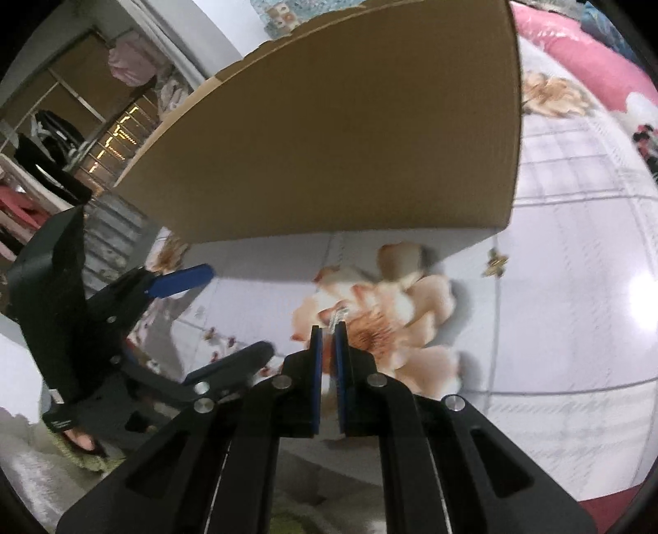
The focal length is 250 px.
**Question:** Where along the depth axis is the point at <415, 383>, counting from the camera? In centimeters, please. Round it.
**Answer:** Looks like 10 centimeters.

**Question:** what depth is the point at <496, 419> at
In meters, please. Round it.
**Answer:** It's about 0.07 meters away.

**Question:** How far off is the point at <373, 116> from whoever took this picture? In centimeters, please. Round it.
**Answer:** About 7 centimeters from the camera.

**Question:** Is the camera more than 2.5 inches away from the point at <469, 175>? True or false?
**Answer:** True.

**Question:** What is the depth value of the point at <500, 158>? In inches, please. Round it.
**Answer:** 3 inches, roughly.

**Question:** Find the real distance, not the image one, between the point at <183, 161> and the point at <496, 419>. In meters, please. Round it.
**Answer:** Straight line: 0.20 meters.

